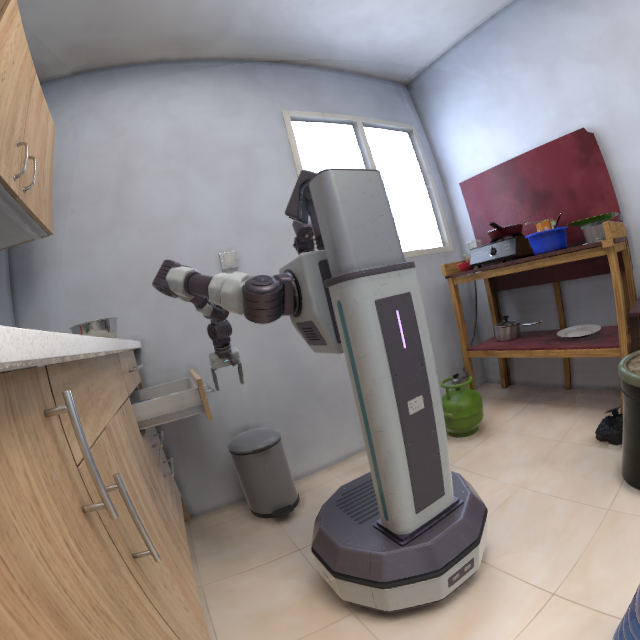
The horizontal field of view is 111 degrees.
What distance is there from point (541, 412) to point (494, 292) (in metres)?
0.906

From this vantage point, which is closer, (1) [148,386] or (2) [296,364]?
(1) [148,386]

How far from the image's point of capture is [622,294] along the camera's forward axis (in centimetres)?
100.0

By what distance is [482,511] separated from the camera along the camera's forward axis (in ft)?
2.498

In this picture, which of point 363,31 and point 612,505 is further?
point 363,31

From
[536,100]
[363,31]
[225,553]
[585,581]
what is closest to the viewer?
[585,581]

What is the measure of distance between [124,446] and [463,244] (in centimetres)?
239.9

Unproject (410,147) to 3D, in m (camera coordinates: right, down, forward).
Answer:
(0.697, -1.328, 2.254)

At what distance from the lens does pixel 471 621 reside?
537 mm

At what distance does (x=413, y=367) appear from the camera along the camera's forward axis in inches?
28.03

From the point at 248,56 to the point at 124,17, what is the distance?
2.820 feet

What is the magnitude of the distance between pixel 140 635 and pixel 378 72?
301.1cm

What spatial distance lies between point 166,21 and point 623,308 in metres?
2.614

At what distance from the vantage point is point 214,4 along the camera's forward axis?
3.632 ft

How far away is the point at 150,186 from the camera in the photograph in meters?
1.403

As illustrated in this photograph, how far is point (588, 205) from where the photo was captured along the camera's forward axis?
1335mm

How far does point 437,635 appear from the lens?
530 mm

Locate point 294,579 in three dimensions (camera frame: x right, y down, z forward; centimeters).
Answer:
(-8.6, 87.6, 87.9)

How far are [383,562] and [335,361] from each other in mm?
1193

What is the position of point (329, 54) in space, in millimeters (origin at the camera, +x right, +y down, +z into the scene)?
(65, -1813, 1760)

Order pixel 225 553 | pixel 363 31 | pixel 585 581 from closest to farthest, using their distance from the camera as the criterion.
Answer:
pixel 585 581 → pixel 225 553 → pixel 363 31

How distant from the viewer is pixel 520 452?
1.272m

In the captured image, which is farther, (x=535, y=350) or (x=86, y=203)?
(x=535, y=350)
